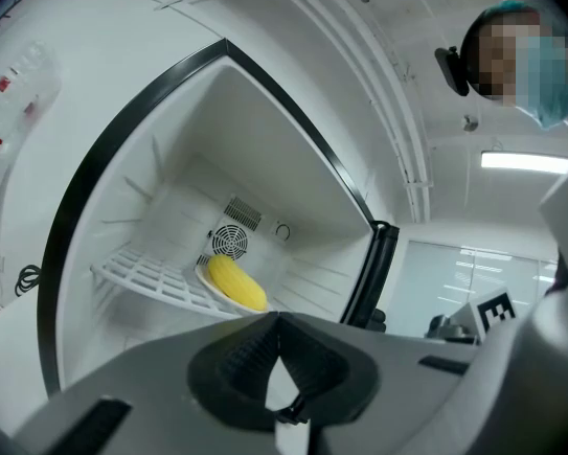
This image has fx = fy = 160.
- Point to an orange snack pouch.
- This image doesn't seem to have an orange snack pouch in it.
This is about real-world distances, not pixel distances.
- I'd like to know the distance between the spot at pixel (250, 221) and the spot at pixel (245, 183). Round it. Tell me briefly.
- I'd say 9 centimeters.
